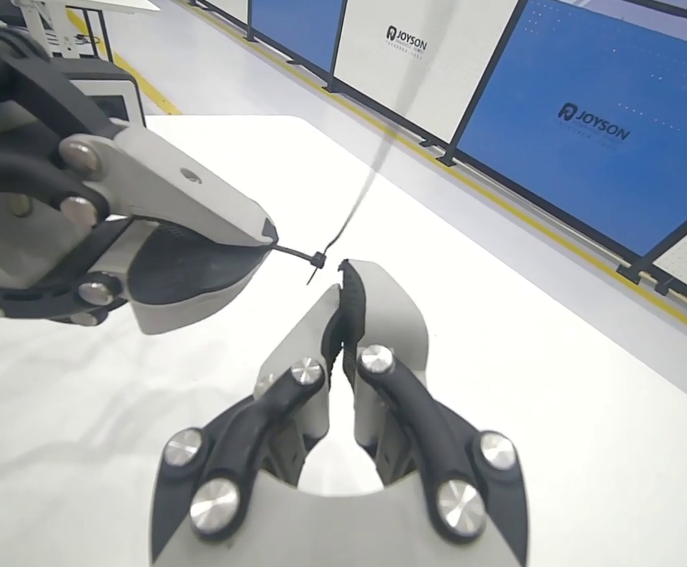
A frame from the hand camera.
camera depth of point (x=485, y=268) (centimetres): 43
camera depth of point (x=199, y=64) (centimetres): 231
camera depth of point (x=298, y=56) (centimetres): 302
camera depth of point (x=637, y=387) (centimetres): 33
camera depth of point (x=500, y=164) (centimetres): 210
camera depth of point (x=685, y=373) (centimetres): 124
